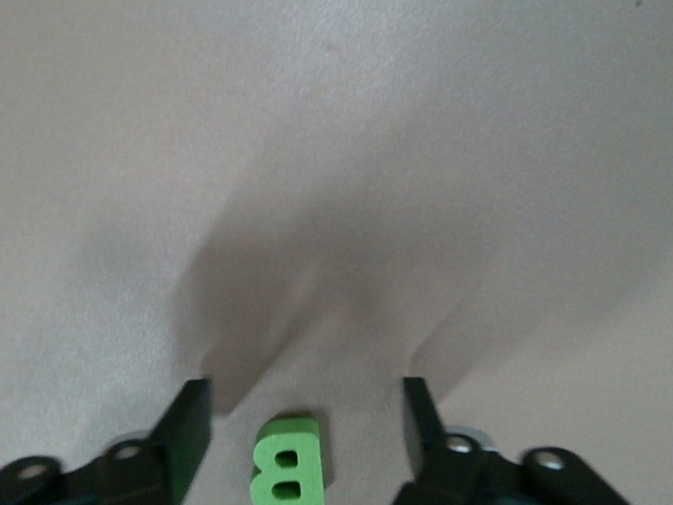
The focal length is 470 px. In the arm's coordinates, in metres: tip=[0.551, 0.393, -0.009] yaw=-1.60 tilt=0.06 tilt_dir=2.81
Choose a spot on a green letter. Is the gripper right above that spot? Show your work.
Green letter: pixel (286, 487)
Where the gripper would land: (305, 396)
Gap right in the image ≈ -0.006 m
Gap up in the image ≈ -0.028 m
Image right, in the arm's axes = (cos(yaw), sin(yaw)) = (cos(-1.60), sin(-1.60)) = (-0.029, -1.000)
Image up, in the arm's axes = (-sin(yaw), cos(yaw)) = (1.000, -0.029)
Move = gap right · image right + gap up · image up = -0.006 · (-0.029, -1.000) + (-0.028) · (1.000, -0.029) = (-0.028, 0.007) m
Goal = tip + move = (0.551, 0.393) + (-0.028, 0.007) = (0.523, 0.400) m
Length of the move = √((-0.028)² + 0.007²) = 0.029 m
Lined up (within 0.02 m)? 0.029 ≥ 0.02, so no
